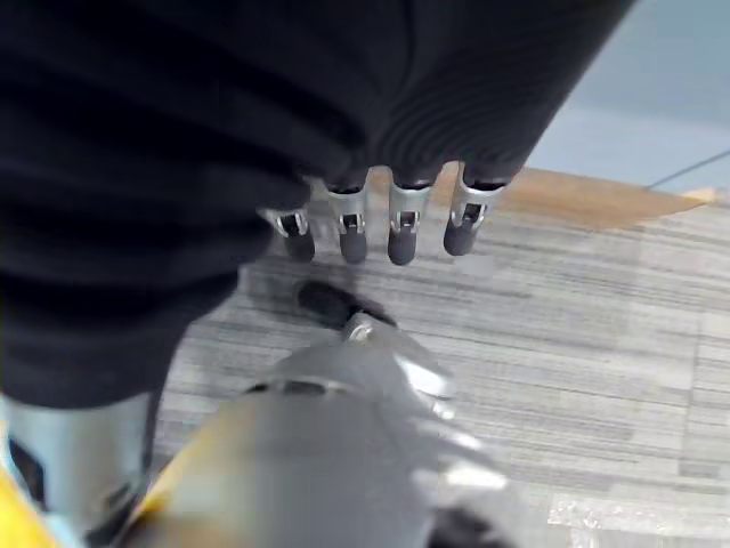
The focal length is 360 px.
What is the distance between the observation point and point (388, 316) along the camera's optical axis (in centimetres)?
61.1

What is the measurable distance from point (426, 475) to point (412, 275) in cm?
48.3

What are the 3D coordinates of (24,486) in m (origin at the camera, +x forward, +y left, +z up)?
(0.085, 0.077, -0.047)

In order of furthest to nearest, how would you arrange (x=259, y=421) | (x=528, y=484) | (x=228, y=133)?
1. (x=528, y=484)
2. (x=259, y=421)
3. (x=228, y=133)

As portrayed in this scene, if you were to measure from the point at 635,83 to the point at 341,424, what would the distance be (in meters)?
0.24

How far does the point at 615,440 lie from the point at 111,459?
30.50 inches

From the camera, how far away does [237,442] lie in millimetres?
131

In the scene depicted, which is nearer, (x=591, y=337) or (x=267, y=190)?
(x=267, y=190)

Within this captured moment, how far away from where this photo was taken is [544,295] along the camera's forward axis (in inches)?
24.47

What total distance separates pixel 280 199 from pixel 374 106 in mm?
27

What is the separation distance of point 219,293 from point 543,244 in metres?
0.66

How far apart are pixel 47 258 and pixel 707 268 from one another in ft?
2.93

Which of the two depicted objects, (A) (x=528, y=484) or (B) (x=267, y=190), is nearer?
(B) (x=267, y=190)

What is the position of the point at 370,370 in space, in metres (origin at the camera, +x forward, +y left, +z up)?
(0.210, -0.014, -0.046)

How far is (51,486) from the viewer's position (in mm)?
86

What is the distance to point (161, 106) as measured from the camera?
0.05m

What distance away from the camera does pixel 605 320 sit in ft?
2.05

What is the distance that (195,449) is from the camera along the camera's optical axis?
0.13 metres

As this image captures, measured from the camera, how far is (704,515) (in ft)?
2.04

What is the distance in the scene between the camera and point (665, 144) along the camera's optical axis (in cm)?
26.7

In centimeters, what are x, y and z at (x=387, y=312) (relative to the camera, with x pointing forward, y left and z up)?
(61.1, -6.8, -3.5)

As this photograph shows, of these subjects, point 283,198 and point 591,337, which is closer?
point 283,198

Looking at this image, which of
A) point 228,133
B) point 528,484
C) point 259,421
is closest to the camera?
point 228,133
